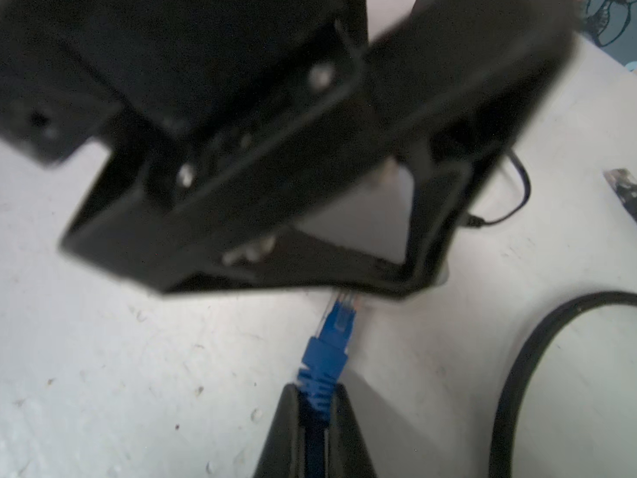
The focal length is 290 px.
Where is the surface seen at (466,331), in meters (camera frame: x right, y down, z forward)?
(0.063, 0.037, 0.127)

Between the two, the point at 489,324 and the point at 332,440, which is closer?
the point at 332,440

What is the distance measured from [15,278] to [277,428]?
9.9cm

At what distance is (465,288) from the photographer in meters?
0.14

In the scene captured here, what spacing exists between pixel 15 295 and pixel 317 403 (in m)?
0.10

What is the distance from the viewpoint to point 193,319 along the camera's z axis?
104 mm

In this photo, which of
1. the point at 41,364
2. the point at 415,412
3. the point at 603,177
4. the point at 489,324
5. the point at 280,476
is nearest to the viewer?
the point at 280,476

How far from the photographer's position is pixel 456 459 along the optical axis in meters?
0.11

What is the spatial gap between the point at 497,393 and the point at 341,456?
85mm

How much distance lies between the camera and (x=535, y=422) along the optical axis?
0.388 feet

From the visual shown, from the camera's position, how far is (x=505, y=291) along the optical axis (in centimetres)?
14.0

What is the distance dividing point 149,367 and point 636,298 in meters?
0.22

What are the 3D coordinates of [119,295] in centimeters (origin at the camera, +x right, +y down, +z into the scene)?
(-7.0, 1.8, 10.1)

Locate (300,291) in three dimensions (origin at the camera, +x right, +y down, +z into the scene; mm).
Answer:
(-7, 19, 117)

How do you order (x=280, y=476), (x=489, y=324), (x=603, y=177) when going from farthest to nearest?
(x=603, y=177)
(x=489, y=324)
(x=280, y=476)

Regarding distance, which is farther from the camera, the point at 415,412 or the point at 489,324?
the point at 489,324

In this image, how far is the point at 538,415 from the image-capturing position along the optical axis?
0.12 metres

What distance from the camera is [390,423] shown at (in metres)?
0.11

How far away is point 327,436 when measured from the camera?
0.276 ft

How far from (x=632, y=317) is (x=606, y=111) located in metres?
0.18

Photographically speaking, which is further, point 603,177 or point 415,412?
point 603,177

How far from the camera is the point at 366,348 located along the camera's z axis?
0.11 m

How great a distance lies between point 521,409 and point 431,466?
1.80 inches
